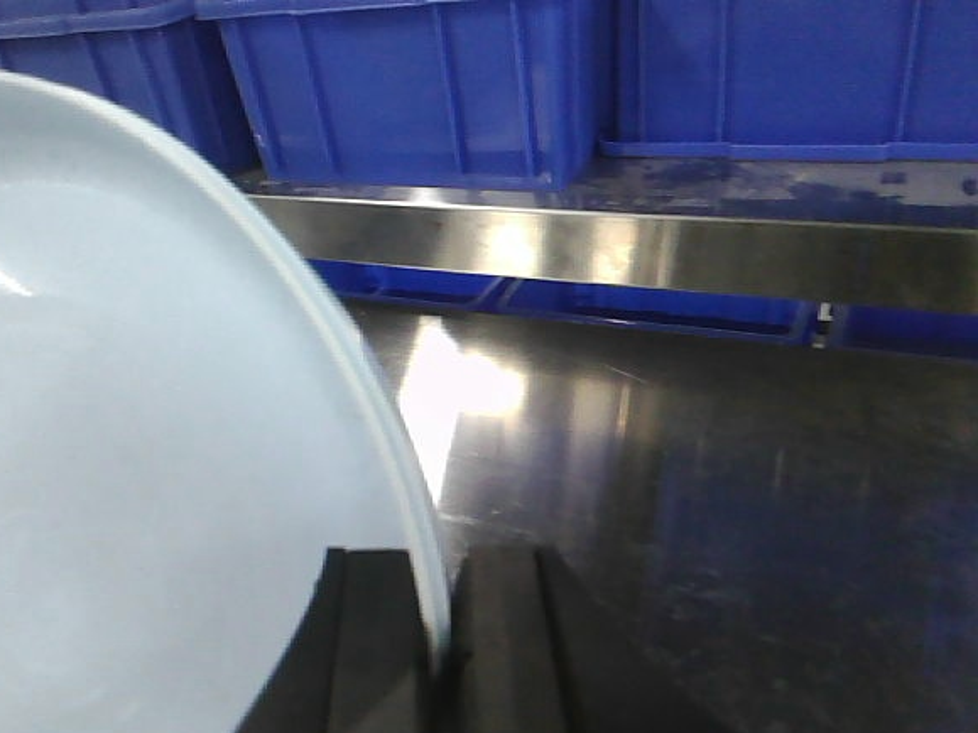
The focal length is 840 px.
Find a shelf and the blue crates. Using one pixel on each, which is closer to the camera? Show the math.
Shelf: pixel (607, 252), depth ≈ 63.1 cm
Blue crates: pixel (406, 86), depth ≈ 69.9 cm
Comparison: 63.1 < 69.9
Closer to the camera: shelf
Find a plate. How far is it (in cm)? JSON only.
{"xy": [119, 475], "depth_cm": 15.9}
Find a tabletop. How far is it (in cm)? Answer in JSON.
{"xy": [708, 509], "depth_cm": 47.9}
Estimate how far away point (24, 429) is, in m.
0.164
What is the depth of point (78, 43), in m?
0.779
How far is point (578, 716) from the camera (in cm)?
7.6
